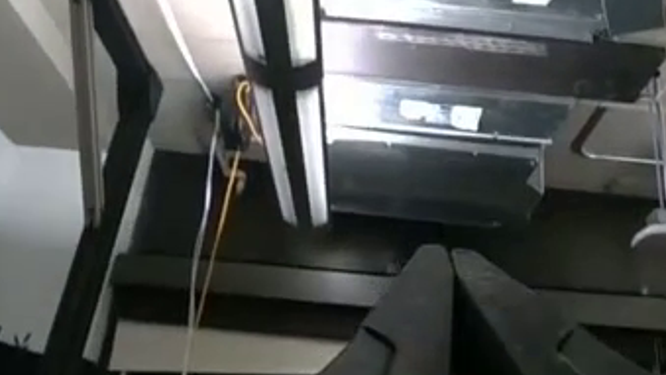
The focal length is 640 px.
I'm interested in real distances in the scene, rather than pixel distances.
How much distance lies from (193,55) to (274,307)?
1.47 m

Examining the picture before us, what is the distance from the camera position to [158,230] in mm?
3798

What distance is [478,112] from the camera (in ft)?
8.83

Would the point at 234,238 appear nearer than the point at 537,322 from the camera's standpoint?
No

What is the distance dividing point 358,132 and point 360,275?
41.14 inches

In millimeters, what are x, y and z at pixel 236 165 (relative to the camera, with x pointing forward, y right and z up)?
(3773, -547, 129)

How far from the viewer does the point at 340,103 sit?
2.79 metres

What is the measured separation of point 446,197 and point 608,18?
5.630 ft

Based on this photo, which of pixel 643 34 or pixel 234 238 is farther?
pixel 234 238

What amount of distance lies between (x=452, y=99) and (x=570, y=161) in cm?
147.7

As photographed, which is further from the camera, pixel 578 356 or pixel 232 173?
pixel 232 173

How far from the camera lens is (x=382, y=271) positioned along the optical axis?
374.1 cm

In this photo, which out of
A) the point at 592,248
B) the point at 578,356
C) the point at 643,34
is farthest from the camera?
the point at 592,248

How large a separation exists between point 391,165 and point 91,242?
2.51 metres

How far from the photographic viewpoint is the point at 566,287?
3678mm

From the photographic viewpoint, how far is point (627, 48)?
85.18 inches

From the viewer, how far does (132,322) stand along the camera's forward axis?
145.00 inches

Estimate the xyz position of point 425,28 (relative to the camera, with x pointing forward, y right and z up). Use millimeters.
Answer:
(2206, 329, 561)

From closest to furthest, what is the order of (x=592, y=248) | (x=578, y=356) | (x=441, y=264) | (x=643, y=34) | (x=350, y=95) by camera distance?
(x=578, y=356), (x=441, y=264), (x=643, y=34), (x=350, y=95), (x=592, y=248)

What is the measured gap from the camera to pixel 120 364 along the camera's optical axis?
3.61m

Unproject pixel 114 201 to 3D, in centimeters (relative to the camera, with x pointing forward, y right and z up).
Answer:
(88.0, -28.7, -1.7)

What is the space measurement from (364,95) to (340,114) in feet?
0.67

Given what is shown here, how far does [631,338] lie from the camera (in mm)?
3615
